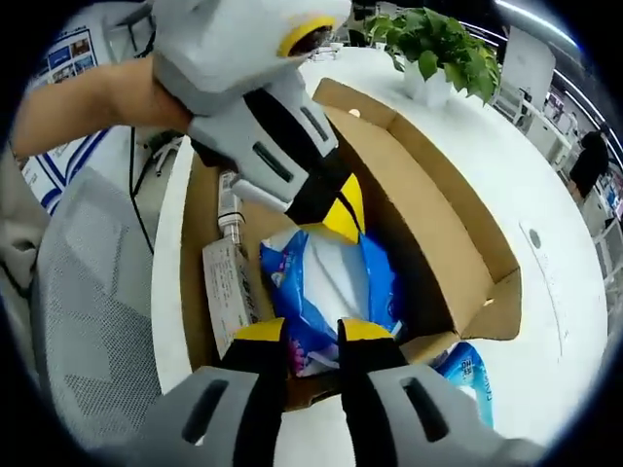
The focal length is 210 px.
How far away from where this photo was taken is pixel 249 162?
3.46 inches

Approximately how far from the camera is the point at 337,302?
0.465ft

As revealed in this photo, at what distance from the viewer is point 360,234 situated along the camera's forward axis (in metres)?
0.15

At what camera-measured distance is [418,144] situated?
262 mm

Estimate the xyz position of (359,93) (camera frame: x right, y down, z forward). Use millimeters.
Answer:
(69, -199, 246)

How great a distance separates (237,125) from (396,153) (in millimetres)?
221

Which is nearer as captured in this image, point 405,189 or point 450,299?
point 450,299

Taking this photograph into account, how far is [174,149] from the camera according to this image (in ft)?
5.60

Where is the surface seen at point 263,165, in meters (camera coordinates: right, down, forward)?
(-0.023, -0.030, 0.092)

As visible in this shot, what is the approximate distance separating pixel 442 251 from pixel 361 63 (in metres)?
0.97

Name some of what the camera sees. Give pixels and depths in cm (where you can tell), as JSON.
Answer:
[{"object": "shoe box", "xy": [438, 224], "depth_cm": 16.2}, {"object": "bench", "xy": [555, 243]}]

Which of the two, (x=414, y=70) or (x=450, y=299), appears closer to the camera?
(x=450, y=299)

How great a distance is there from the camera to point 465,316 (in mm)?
97

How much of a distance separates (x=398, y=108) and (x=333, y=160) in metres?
0.42

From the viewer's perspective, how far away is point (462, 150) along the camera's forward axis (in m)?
0.32

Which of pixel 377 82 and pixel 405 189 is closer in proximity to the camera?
pixel 405 189

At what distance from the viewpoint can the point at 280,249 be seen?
0.18 metres

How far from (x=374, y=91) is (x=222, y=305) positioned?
60.4cm
